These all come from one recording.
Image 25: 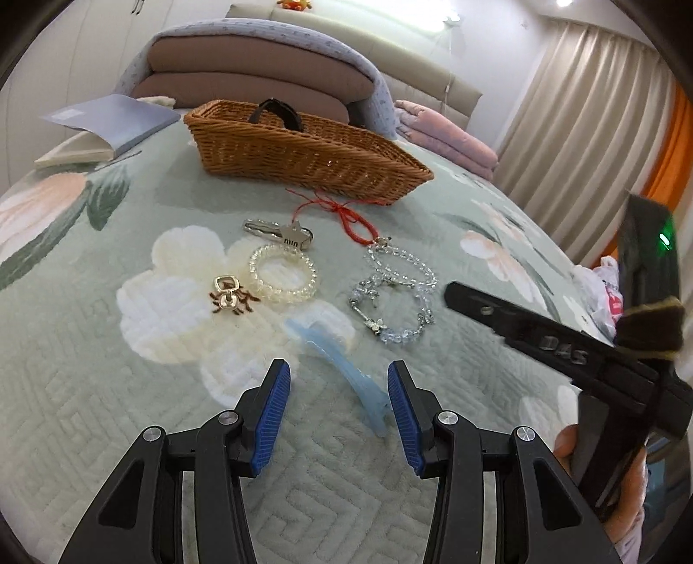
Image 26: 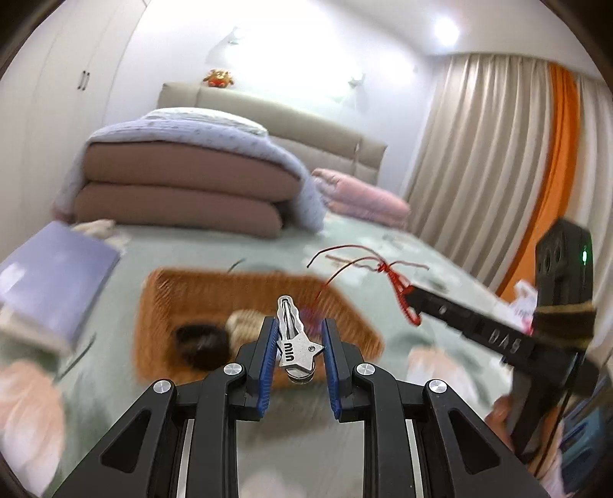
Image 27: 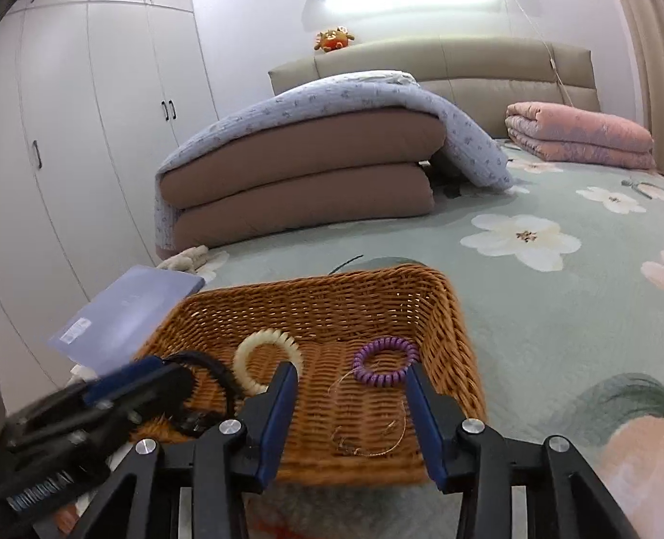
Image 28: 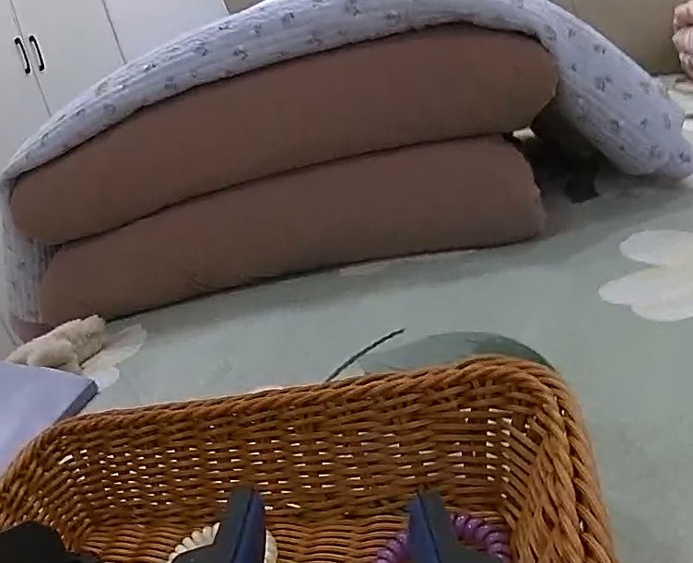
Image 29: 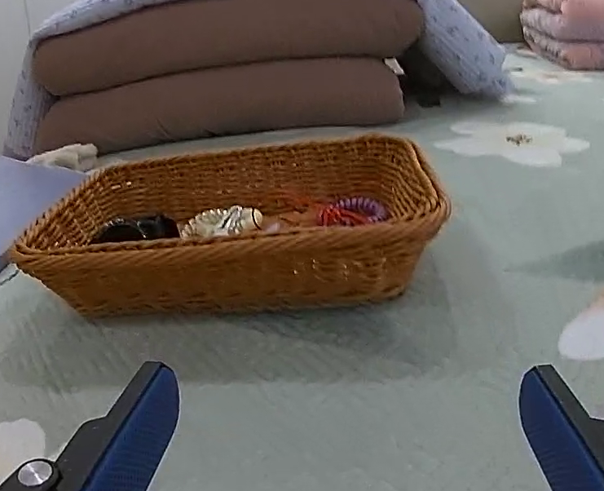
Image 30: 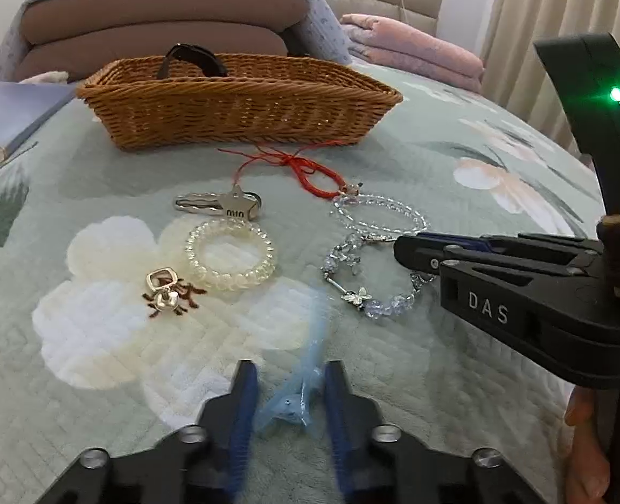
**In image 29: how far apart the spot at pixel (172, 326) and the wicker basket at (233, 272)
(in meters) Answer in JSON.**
{"value_m": 0.063}

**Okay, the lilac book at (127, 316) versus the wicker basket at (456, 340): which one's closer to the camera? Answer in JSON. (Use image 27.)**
{"value": "wicker basket"}

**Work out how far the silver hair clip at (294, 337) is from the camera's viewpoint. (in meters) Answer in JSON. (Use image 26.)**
{"value_m": 0.122}

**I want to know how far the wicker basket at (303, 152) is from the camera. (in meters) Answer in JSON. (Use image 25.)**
{"value_m": 0.229}

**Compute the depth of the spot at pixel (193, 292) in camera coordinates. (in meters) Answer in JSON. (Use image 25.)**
{"value_m": 0.136}

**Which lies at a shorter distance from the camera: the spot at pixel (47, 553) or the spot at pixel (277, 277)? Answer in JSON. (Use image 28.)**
{"value": "spot at pixel (47, 553)"}

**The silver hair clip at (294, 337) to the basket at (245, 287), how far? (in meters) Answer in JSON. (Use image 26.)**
{"value_m": 0.236}

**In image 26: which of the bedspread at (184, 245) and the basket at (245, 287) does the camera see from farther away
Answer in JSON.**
{"value": "bedspread"}

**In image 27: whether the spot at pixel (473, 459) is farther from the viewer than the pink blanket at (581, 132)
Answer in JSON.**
{"value": false}

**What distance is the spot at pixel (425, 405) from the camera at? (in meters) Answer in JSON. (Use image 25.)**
{"value_m": 0.084}

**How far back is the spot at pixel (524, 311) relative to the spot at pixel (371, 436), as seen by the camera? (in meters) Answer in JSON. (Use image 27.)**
{"value_m": 0.077}

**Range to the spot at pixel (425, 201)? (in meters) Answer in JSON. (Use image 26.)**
{"value_m": 1.937}

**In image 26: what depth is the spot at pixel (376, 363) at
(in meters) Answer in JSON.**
{"value_m": 0.333}

